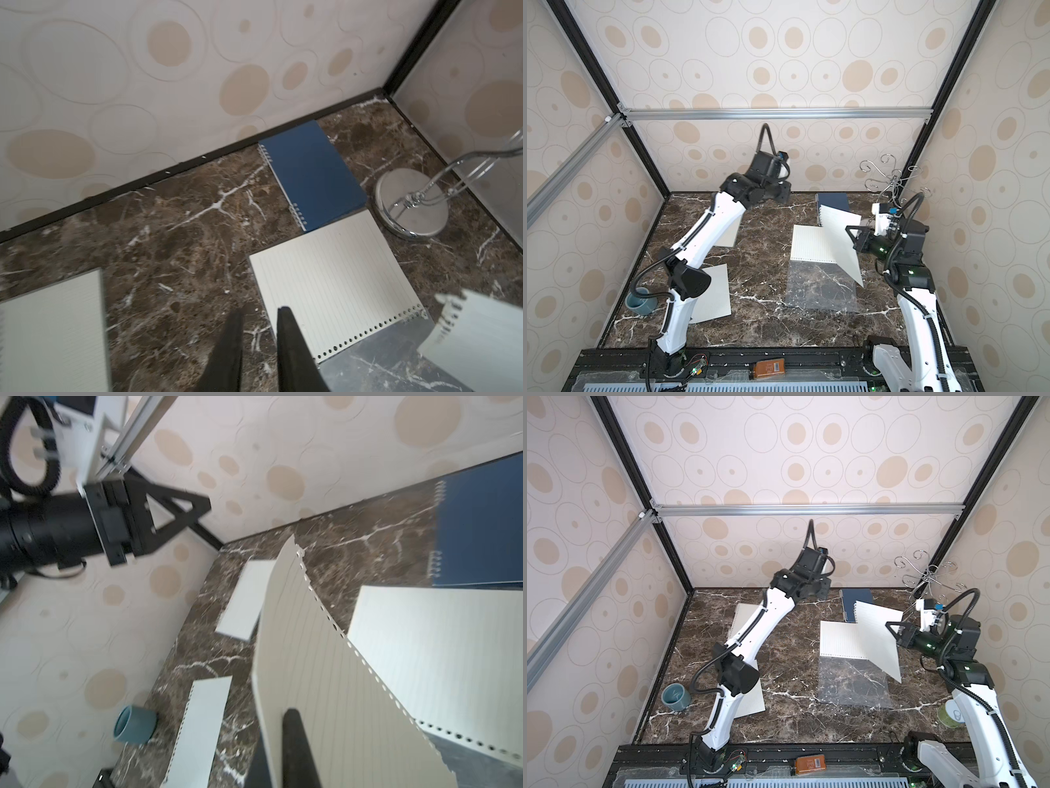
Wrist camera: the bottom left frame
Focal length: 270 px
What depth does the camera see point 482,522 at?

About 0.36 m.

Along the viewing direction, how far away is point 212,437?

About 0.63 m.

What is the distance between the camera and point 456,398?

About 0.38 m.

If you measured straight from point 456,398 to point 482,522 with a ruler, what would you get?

About 0.19 m.

